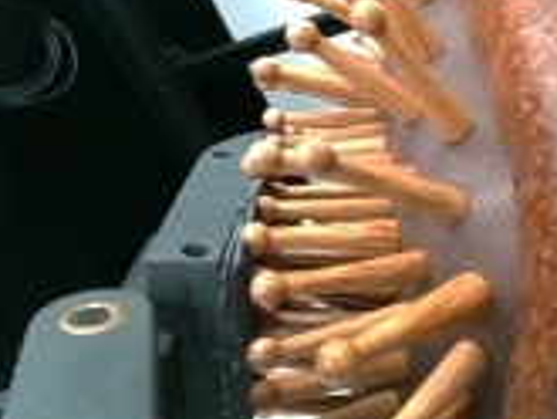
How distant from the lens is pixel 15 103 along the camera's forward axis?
1.399m

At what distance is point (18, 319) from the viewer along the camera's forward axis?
1.400m

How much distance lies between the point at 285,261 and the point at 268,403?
0.68 inches

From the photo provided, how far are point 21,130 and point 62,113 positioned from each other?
0.282ft

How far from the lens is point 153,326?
7.9 centimetres

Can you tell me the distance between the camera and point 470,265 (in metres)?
0.085

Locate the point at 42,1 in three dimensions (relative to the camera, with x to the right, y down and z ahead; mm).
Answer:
(-450, -401, 1433)

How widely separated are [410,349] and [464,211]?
18 mm

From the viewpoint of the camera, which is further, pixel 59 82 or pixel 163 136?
pixel 163 136

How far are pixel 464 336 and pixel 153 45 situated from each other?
4.650ft

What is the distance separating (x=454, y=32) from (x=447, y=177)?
21mm

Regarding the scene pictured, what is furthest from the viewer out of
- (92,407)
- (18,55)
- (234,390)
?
(18,55)

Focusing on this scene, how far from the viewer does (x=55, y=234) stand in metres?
1.450

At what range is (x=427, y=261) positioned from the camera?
3.60 inches

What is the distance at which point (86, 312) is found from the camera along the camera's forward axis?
8.2cm

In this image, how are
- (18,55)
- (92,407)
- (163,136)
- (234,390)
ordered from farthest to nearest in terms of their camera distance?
(163,136) > (18,55) > (234,390) > (92,407)

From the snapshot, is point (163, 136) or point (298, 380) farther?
point (163, 136)

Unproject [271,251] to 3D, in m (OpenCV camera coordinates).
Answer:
(-0.001, 0.005, 0.094)

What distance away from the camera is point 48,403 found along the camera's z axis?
6.9 cm

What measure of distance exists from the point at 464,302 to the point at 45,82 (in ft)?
4.768

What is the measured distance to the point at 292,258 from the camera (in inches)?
3.74

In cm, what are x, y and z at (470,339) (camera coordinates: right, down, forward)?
(2.2, 1.5, 8.4)

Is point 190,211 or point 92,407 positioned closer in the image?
point 92,407
